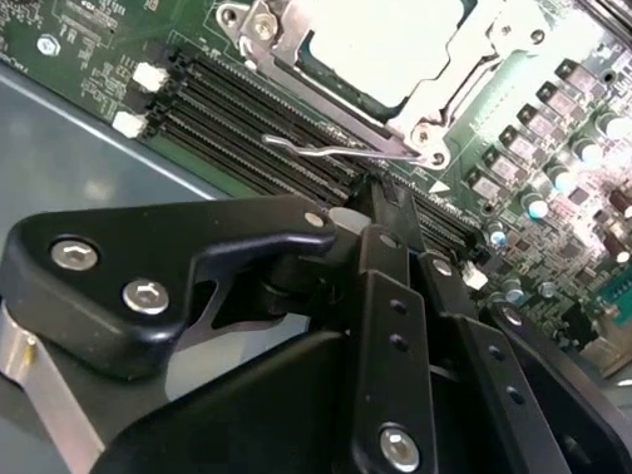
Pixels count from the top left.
Where in the image can you see the cpu?
=> <380, 23>
